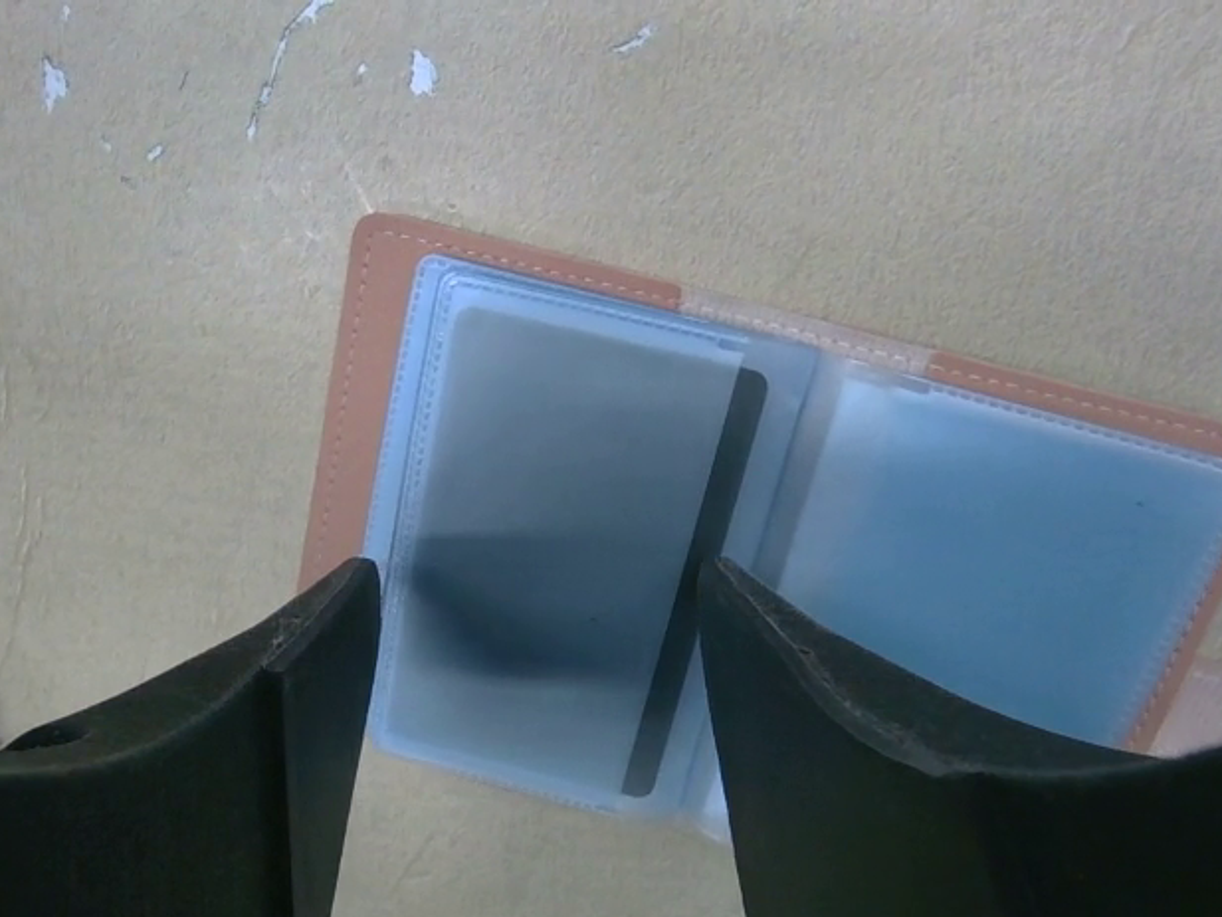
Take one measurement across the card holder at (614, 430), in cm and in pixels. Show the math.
Physical span ≈ 16.5 cm
Opposite edges: (319, 468), (1174, 684)
Span in pixels = √((1174 - 319)² + (684 - 468)²) = 882 px
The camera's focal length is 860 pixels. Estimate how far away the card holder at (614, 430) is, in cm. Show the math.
Distance from the camera = focal length × physical span / span in pixels = 860 × 16.5 / 882 = 16.1 cm
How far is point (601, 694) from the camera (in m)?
0.170
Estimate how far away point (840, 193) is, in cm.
14.3
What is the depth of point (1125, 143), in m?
0.135
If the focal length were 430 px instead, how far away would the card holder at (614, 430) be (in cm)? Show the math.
Distance from the camera = focal length × physical span / span in pixels = 430 × 16.5 / 882 = 8.0 cm
